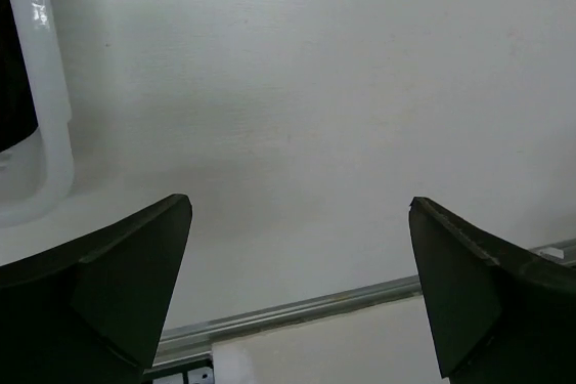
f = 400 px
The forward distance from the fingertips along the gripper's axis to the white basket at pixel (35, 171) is 11.4 cm.
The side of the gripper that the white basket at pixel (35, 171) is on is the left.
